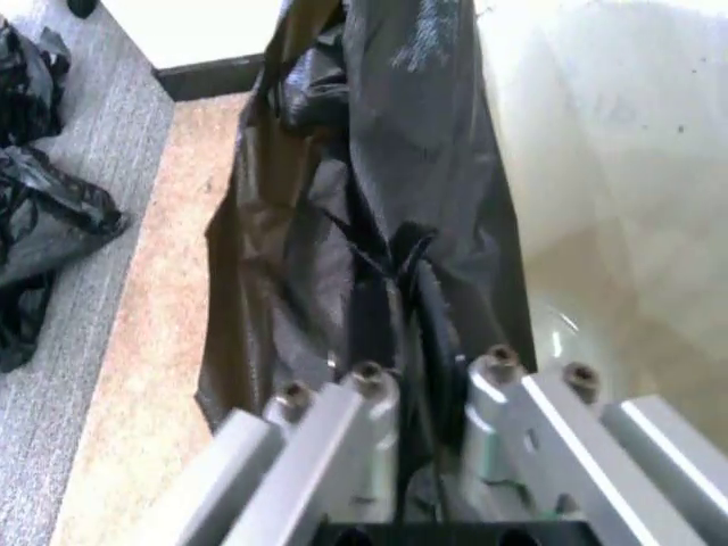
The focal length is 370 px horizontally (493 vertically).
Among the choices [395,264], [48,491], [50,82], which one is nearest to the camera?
[395,264]

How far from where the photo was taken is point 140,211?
63.2 cm

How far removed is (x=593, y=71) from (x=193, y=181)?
577 mm

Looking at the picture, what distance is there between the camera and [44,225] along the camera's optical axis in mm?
597

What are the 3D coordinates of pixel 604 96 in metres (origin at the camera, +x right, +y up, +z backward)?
(0.134, 0.074, -0.202)

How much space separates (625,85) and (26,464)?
0.779 metres

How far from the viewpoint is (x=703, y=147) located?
0.185 m

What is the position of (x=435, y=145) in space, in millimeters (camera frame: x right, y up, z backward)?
(26, 34, -130)

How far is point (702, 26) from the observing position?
161 mm

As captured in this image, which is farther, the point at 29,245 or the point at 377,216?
the point at 29,245

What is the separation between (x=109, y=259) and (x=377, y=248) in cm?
65.6

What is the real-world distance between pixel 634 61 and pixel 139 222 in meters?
0.678

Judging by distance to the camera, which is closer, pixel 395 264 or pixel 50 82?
pixel 395 264

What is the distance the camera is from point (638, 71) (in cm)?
18.5

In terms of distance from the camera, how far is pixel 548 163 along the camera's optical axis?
24.1cm

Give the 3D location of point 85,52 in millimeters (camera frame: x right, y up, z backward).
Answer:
(-620, 376, -823)

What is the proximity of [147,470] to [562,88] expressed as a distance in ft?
1.817

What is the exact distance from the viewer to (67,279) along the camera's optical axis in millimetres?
634

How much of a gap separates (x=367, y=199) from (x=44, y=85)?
35.21 inches

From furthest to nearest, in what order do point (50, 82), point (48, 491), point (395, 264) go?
point (50, 82) → point (48, 491) → point (395, 264)

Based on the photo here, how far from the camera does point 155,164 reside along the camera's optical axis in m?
0.653

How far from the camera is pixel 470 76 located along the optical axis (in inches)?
5.45

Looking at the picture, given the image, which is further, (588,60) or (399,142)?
(588,60)
